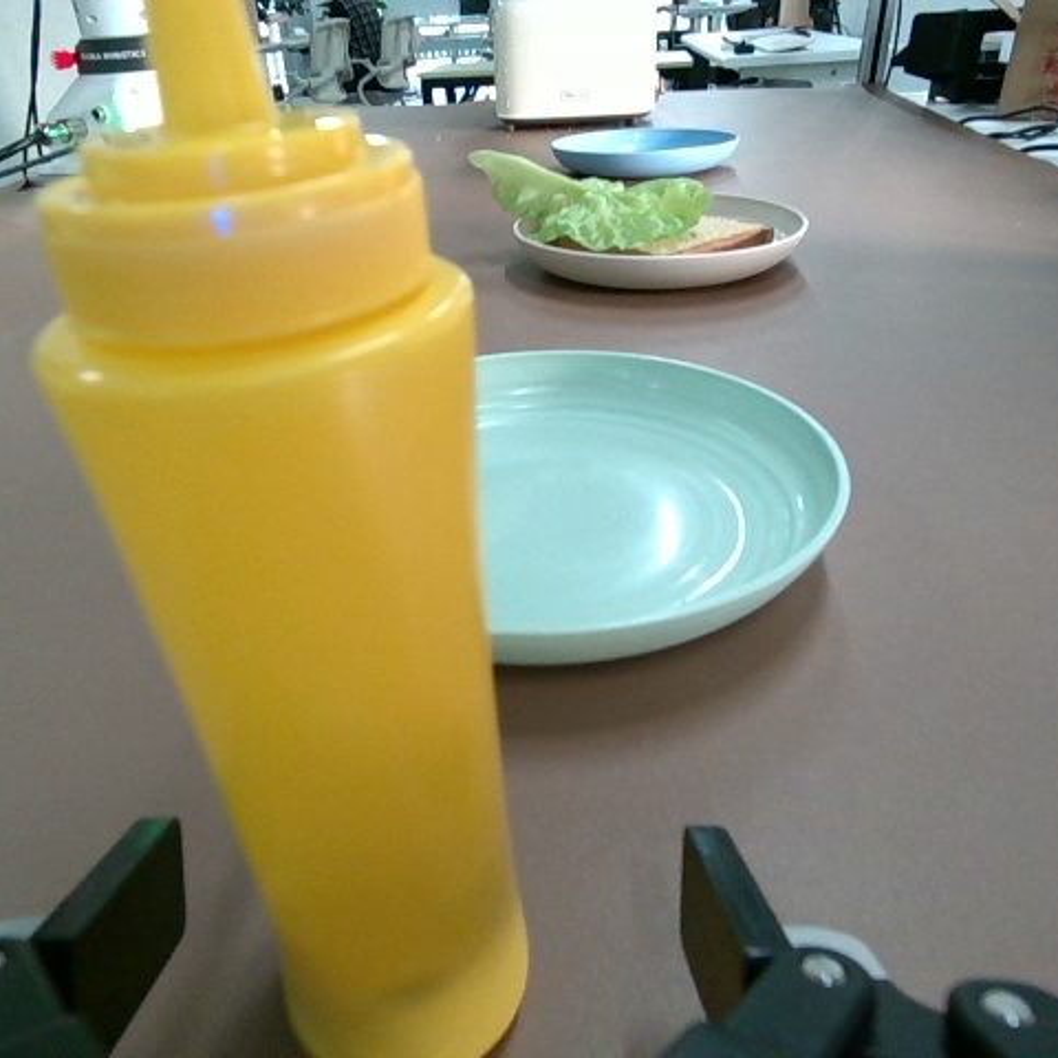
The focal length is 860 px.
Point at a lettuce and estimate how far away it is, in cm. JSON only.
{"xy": [602, 214], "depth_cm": 55.2}
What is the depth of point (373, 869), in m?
0.114
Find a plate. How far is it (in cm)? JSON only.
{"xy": [660, 494], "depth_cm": 30.7}
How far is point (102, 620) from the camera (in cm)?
27.0
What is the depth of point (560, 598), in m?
0.255
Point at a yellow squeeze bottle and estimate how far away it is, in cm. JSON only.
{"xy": [254, 364], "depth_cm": 7.4}
